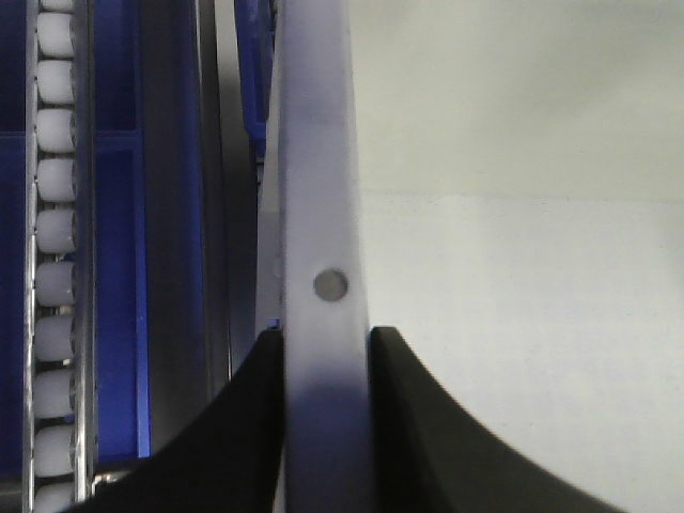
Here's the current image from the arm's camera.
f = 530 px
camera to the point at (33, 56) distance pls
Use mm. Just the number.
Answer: 364
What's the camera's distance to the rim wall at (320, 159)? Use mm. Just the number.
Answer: 108
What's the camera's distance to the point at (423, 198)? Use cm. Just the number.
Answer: 33.2
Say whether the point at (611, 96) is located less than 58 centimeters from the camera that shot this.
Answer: yes
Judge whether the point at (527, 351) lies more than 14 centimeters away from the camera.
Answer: yes
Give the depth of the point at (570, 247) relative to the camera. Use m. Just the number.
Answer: 0.347
